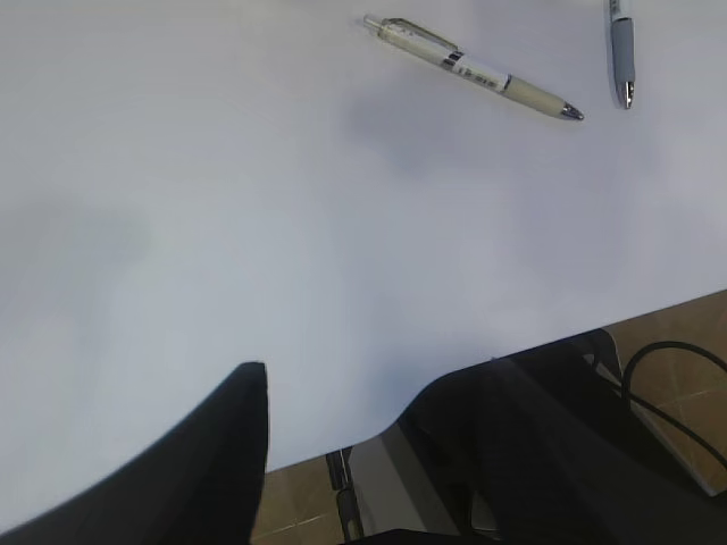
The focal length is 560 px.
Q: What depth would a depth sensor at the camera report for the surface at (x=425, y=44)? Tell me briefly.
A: Roughly 337 mm from the viewpoint.
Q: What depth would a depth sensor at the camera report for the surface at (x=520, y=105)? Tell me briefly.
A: Roughly 352 mm from the viewpoint.
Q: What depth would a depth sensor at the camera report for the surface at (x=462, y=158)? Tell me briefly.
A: Roughly 348 mm from the viewpoint.
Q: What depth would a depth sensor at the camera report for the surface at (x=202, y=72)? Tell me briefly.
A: Roughly 328 mm from the viewpoint.
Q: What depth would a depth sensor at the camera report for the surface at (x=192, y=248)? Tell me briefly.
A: Roughly 328 mm from the viewpoint.
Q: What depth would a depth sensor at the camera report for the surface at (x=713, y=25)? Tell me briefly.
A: Roughly 369 mm from the viewpoint.
